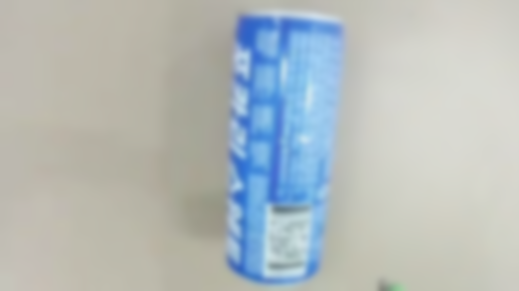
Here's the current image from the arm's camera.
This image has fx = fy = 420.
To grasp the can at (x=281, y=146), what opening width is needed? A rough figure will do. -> The breadth of the can at (x=281, y=146) is about 5 centimeters.
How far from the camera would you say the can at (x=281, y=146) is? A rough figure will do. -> Relative to the camera, the can at (x=281, y=146) sits at a depth of 19 centimeters.
